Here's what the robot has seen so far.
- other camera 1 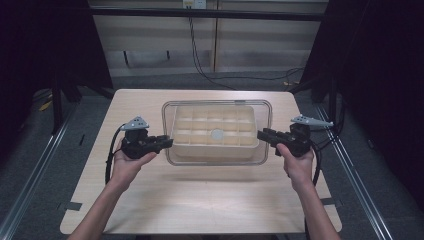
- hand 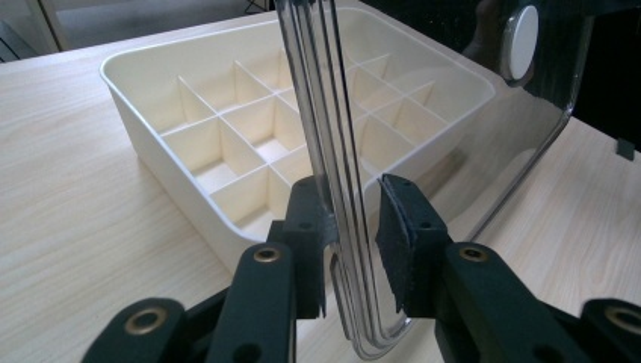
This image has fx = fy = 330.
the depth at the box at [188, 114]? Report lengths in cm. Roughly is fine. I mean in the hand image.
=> 30
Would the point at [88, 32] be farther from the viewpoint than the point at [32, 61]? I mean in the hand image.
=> yes
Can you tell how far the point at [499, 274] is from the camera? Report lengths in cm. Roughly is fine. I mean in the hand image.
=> 6
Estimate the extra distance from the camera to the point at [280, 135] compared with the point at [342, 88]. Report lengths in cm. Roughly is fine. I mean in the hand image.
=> 24
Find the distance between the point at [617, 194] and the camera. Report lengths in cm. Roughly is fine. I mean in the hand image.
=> 37
